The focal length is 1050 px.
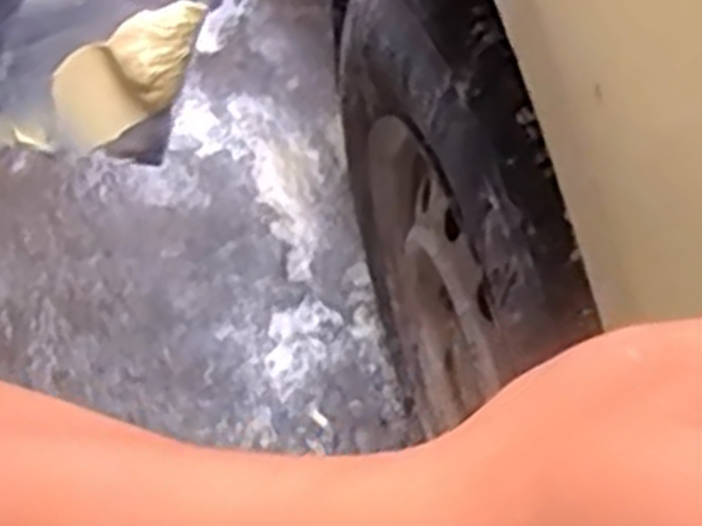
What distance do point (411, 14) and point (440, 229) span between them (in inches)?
6.68

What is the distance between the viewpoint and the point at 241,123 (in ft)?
4.264

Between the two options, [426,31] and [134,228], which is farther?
[134,228]

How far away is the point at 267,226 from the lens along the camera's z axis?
3.974 ft

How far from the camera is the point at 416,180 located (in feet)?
2.567

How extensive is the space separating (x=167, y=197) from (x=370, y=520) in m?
1.058

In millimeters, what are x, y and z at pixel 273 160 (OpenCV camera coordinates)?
(-94, -124, 1272)

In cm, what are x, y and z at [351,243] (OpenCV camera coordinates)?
(0.1, -2.2, 120.5)

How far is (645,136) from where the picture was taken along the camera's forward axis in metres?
0.315

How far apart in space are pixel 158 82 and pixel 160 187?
0.870m

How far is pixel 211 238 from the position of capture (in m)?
1.205

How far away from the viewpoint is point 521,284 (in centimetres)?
50.4

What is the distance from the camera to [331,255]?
119.0 cm

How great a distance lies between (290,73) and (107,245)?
1.115ft

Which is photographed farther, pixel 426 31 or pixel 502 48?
pixel 426 31

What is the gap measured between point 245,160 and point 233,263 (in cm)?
15.0

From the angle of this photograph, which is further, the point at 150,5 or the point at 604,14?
the point at 150,5

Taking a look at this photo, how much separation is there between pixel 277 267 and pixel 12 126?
0.800 metres

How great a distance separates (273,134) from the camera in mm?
1295

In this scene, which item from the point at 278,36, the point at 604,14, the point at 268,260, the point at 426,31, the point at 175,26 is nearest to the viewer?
the point at 604,14

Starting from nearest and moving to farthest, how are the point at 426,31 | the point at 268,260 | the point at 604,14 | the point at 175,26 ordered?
the point at 604,14 < the point at 175,26 < the point at 426,31 < the point at 268,260

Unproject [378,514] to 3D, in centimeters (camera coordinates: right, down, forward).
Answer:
(0.5, 4.6, 19.6)

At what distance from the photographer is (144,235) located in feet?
4.002
